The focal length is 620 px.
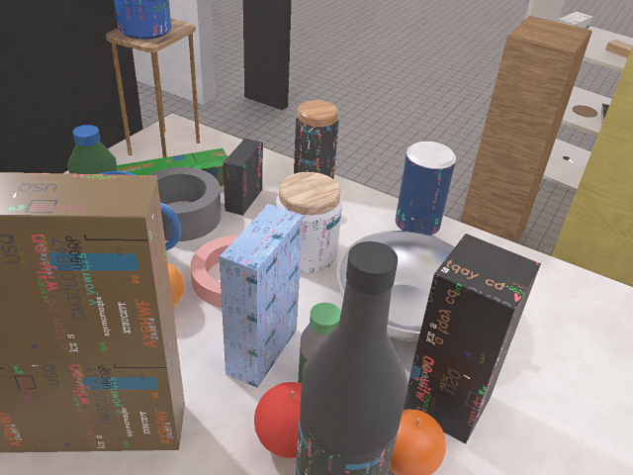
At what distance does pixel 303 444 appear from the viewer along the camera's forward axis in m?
0.47

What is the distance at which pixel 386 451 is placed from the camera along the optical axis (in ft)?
1.49

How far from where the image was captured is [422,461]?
554mm

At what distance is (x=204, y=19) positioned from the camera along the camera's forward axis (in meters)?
2.53

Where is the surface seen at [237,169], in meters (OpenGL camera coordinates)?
(-0.107, 0.093, -0.847)

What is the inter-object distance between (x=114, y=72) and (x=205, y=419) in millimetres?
706

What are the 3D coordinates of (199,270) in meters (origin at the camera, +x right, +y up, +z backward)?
(-0.144, -0.041, -0.763)

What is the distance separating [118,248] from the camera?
0.44 meters

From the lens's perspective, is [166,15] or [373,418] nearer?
[373,418]

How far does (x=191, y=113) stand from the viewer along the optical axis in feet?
8.78

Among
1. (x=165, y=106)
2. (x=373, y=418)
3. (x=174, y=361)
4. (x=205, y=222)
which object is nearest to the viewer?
(x=373, y=418)

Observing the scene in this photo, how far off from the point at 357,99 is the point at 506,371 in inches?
91.11

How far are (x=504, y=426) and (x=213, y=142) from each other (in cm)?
65.7

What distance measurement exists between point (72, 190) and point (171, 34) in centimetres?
52.2

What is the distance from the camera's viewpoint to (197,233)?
0.84 metres

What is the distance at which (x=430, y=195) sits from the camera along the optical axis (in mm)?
829

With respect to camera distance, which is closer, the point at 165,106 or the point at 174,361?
the point at 174,361

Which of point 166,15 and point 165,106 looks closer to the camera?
point 166,15

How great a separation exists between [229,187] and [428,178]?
0.28 meters

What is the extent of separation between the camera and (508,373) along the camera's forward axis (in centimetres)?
69.5

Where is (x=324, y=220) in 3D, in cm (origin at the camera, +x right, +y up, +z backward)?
(1.0, 2.1, -75.1)

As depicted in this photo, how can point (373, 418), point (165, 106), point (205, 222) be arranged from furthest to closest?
point (165, 106) → point (205, 222) → point (373, 418)

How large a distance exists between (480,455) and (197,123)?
67.6 cm
